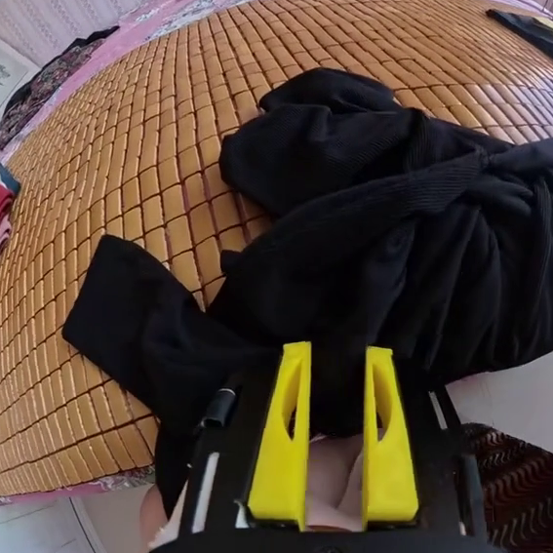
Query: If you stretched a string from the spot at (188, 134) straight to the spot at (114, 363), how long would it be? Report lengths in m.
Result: approx. 0.300 metres
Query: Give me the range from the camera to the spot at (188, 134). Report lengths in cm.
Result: approx. 36.0 centimetres
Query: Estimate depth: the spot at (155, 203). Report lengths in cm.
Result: approx. 32.7 centimetres
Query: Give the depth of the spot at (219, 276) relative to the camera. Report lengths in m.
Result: approx. 0.268 metres
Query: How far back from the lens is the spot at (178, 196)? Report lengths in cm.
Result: approx. 32.0 centimetres
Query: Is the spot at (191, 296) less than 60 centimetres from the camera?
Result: yes
